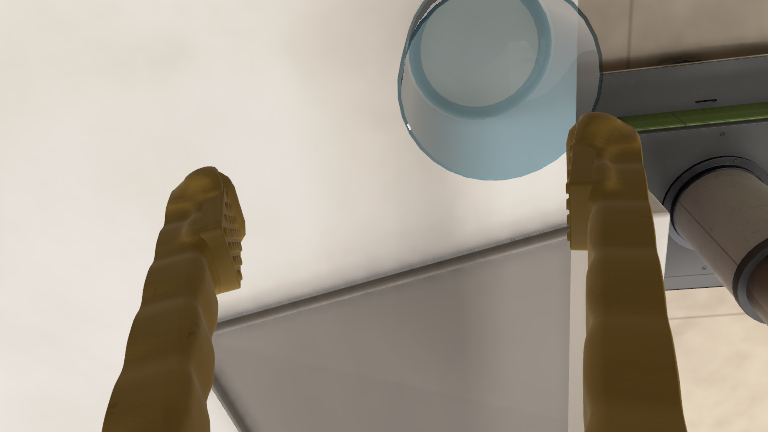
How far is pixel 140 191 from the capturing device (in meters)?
0.44

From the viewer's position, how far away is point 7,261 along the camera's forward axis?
470 mm

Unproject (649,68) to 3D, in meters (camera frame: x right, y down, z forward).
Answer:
(0.494, -0.274, 1.068)

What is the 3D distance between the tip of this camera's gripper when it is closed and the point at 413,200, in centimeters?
25.6

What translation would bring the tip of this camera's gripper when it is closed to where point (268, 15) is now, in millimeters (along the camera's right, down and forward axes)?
(-80, -119, 201)

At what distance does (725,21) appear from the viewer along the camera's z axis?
1164 millimetres

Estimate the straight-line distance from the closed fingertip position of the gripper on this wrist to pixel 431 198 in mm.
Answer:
256

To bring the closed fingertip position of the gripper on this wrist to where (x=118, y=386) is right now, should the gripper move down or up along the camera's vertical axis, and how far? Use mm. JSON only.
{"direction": "down", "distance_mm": 39}

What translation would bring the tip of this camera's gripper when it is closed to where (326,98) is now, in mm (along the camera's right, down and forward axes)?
(-44, -70, 224)

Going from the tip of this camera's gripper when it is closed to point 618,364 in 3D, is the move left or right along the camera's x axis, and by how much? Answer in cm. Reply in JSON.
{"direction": "right", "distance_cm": 2.8}

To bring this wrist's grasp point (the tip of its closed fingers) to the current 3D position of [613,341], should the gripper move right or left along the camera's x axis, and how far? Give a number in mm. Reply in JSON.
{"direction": "right", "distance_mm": 29}

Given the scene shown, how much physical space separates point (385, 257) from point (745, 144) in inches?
34.77

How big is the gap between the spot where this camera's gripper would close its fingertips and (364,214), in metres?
0.26

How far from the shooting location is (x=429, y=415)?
1.707ft

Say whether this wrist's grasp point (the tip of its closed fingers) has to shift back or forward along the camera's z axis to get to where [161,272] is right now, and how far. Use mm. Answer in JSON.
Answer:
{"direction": "back", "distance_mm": 47}

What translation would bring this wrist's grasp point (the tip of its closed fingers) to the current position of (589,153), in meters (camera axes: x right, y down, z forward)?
(0.047, -0.004, -0.030)

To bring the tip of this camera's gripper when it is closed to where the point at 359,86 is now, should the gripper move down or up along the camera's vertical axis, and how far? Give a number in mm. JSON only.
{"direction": "up", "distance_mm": 77}

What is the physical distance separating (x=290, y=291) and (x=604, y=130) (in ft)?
1.18

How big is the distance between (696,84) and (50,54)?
42.10 inches

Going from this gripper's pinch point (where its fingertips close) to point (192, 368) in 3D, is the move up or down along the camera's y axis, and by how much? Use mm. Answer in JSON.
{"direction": "down", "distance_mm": 38}
